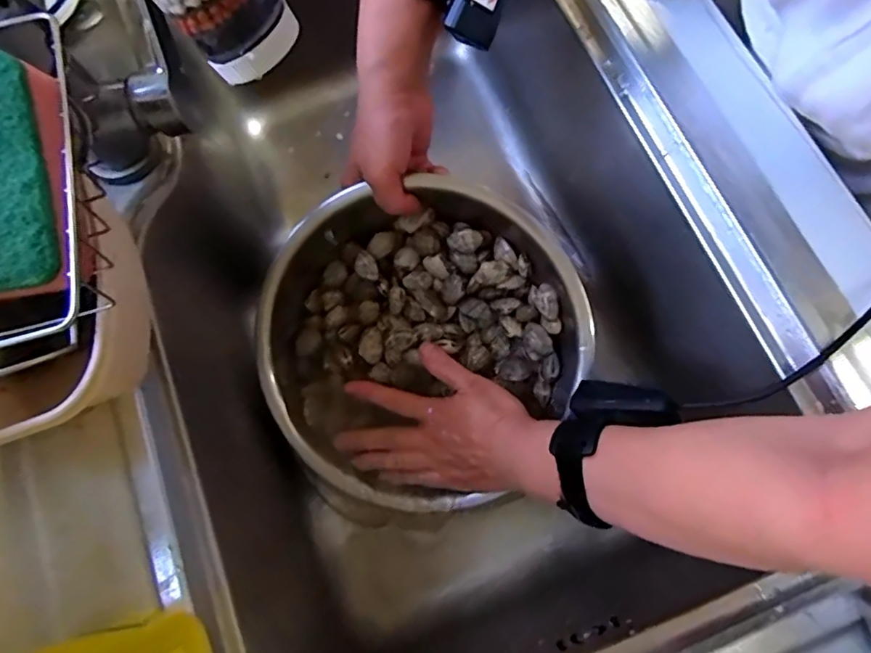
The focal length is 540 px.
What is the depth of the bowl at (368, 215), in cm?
45.7
